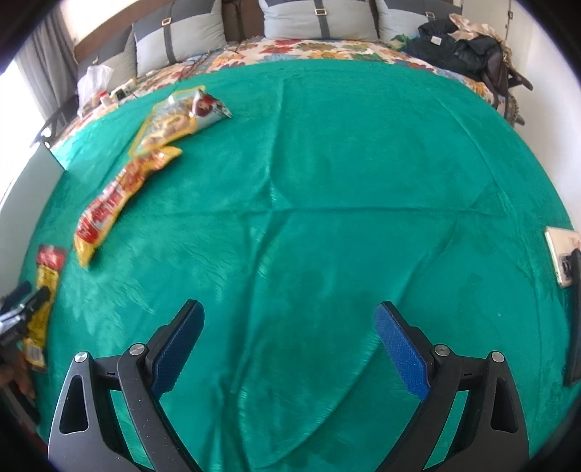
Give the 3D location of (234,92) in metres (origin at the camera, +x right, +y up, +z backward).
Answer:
(-0.078, 0.220, -0.274)

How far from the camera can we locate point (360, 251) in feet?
0.45

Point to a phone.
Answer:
(560, 254)

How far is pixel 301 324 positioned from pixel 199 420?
90mm

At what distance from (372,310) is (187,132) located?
24.5 cm

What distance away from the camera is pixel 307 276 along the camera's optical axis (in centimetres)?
13.3

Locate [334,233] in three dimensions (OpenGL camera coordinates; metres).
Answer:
(0.032, 0.005, -0.145)

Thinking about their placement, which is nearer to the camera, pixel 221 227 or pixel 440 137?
pixel 221 227

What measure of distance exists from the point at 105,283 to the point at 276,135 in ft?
0.69

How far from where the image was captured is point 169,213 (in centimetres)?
17.0

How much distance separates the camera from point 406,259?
0.13m

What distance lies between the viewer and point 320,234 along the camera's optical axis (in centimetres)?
14.6

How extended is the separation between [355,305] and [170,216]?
0.510 ft

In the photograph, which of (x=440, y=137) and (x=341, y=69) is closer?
(x=440, y=137)

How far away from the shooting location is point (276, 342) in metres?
0.12

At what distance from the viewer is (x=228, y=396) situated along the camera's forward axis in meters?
0.10

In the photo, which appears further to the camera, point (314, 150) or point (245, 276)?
point (314, 150)

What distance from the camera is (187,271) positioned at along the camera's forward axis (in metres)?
0.14
